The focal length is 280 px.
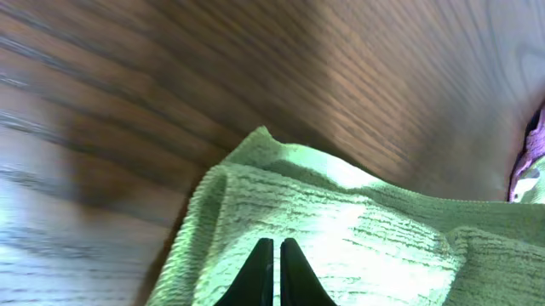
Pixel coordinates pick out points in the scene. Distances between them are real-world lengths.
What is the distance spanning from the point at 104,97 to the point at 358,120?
129mm

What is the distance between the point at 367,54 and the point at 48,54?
14.5 cm

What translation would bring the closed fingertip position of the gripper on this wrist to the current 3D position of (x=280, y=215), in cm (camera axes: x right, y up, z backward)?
(0.3, 0.5, -3.2)

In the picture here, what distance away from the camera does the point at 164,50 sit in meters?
0.10

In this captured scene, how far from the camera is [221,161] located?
12.1 centimetres

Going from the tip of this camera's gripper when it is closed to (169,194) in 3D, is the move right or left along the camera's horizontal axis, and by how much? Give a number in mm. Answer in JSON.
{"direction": "left", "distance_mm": 42}

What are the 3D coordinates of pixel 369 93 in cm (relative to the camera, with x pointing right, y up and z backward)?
(5.6, 3.5, -16.5)

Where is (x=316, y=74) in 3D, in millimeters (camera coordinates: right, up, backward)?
(21, 40, -140)

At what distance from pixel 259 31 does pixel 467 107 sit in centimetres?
21.5

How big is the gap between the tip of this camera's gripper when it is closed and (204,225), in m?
0.04

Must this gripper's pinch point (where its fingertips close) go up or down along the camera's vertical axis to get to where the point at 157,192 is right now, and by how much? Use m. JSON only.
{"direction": "up", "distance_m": 0.018}

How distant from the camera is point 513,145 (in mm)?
329

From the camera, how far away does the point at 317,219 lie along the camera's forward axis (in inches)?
5.41

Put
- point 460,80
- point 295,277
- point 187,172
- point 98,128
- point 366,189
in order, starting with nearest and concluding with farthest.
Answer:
point 295,277 → point 98,128 → point 187,172 → point 366,189 → point 460,80

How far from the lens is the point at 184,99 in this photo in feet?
0.35

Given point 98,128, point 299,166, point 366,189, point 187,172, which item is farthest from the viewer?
point 366,189

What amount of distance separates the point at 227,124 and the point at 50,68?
61mm

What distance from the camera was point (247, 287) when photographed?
0.06 metres

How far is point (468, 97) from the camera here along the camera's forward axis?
9.35 inches

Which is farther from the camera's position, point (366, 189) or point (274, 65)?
point (366, 189)

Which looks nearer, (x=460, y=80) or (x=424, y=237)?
(x=424, y=237)

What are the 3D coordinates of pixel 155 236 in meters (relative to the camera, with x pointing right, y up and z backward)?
(-0.049, -0.034, -0.112)

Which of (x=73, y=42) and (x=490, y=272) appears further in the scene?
(x=490, y=272)

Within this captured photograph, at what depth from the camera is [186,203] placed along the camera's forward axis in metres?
0.12

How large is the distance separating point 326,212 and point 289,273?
0.07 meters

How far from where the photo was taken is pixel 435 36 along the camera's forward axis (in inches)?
7.52

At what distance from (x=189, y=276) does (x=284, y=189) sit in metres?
0.06
